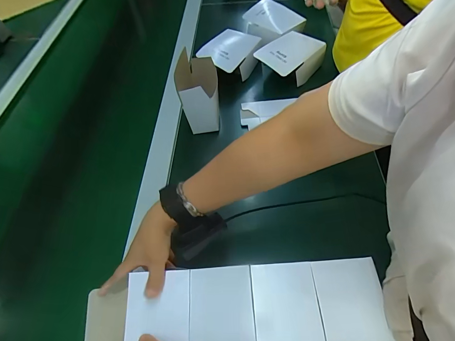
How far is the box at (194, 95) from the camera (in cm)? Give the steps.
Edge pixels: (195, 57), (198, 134)
Actual size ≈ 16.0 cm
Size in pixels = √((198 - 195)² + (134 - 57)²) = 77 px
Focal length ≈ 280 px
Distance from the camera = focal length × actual size / size in pixels = 280 × 16.0 / 77 = 58.2 cm
